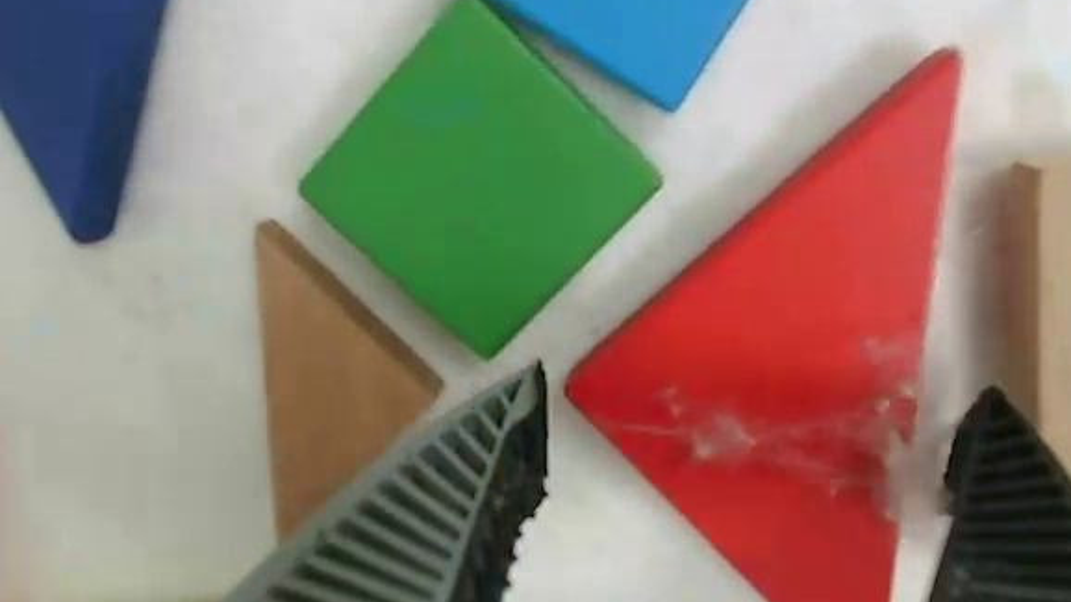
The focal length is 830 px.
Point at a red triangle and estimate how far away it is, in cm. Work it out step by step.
Pixel: (816, 267)
Opposite edges: (618, 331), (917, 372)
Span in the image = sqrt((917 - 618)**2 + (372 - 331)**2) = 302 px
Actual span ~ 4.3 cm
Distance = focal length * actual span / span in the image = 830 * 4.3 / 302 = 11.8 cm
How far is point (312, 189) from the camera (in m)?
0.112
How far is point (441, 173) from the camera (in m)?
0.110
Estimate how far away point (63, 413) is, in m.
0.135
